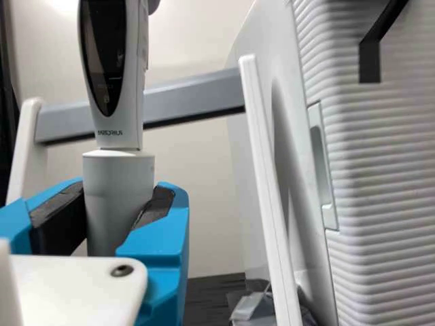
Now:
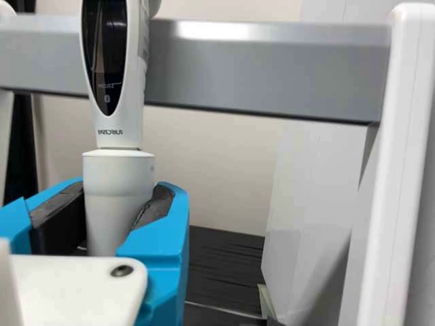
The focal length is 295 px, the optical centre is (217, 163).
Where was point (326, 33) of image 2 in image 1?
[211, 75]
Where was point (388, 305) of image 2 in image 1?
[268, 182]
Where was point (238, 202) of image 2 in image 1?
[222, 250]
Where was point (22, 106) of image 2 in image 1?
hidden
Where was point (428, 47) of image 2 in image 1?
[253, 70]
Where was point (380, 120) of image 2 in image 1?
[244, 105]
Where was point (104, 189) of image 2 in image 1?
moved
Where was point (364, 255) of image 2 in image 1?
[253, 164]
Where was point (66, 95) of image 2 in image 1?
[85, 136]
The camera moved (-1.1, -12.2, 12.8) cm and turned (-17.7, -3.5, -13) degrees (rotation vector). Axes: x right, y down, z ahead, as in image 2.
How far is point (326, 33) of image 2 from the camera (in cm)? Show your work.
Match in image 1: (211, 75)
Lens distortion: small
Without the rotation = (211, 75) rotated by (17.7, 3.5, 13) degrees = (264, -35)
Parallax in y = -35 - 33 = -68 px
Pixels from centre = -35 - 163 = -198 px
Depth = (focal length * move down - pixels from centre * move ahead) / parallax = (295 * (-12.2) - (-198) * 12.8) / (-68) = (-3599 - (-2534.4)) / (-68) = -1064.6 / (-68) = 15.7 cm
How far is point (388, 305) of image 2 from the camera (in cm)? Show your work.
Match in image 1: (268, 182)
Lens distortion: small
Without the rotation = (268, 182) rotated by (17.7, 3.5, 13) degrees = (293, 104)
Parallax in y = 104 - 305 = -201 px
Pixels from centre = 104 - 163 = -59 px
Depth = (focal length * move down - pixels from centre * move ahead) / parallax = (295 * (-12.2) - (-59) * 12.8) / (-201) = (-3599 - (-755.2)) / (-201) = -2843.8 / (-201) = 14.1 cm
